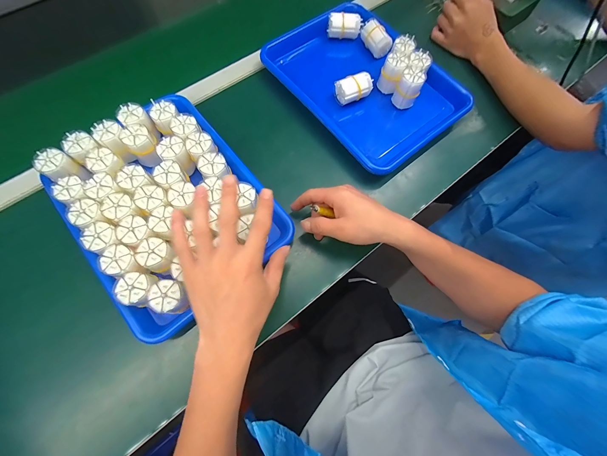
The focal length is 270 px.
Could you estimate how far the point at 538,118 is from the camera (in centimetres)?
45.9

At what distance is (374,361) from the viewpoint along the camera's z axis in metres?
0.43

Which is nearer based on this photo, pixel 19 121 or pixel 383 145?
pixel 383 145

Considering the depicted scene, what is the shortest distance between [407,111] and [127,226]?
486 millimetres

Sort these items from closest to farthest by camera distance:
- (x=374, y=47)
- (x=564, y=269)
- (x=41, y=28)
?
1. (x=374, y=47)
2. (x=564, y=269)
3. (x=41, y=28)

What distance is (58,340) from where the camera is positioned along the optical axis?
0.41m

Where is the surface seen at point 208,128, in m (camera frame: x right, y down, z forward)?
(-0.154, -0.161, 0.430)

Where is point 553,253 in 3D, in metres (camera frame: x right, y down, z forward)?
(0.579, 0.060, 0.616)

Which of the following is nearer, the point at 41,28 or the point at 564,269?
the point at 564,269

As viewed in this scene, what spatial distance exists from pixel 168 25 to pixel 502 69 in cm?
107.4

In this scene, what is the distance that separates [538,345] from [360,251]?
0.22 metres

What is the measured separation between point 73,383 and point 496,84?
0.87 metres

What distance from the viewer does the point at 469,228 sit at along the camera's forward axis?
775 mm

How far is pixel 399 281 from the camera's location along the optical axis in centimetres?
66.6

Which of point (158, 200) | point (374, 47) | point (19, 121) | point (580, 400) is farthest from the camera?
point (19, 121)

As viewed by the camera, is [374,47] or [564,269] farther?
[564,269]

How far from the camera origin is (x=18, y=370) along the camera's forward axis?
0.38 metres

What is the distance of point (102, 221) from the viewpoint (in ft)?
1.12

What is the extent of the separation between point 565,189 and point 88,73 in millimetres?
1534

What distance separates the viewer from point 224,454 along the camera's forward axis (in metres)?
0.26

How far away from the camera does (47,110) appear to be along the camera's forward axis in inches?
43.56

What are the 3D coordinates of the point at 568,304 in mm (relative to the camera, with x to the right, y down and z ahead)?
(295, 85, 296)

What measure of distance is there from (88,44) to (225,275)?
1.94 metres
